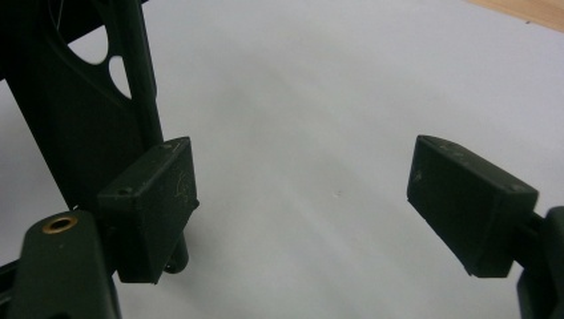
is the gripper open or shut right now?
the gripper is open, with a clear gap between its jaws.

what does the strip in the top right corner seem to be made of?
it looks like wood.

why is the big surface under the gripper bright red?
it's not red, it's whitish grey.

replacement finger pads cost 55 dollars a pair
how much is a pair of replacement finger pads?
a pair costs 55 dollars.

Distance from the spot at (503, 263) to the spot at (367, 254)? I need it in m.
Best guess: 0.11 m.

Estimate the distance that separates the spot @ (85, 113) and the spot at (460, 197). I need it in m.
Approximately 0.15 m.

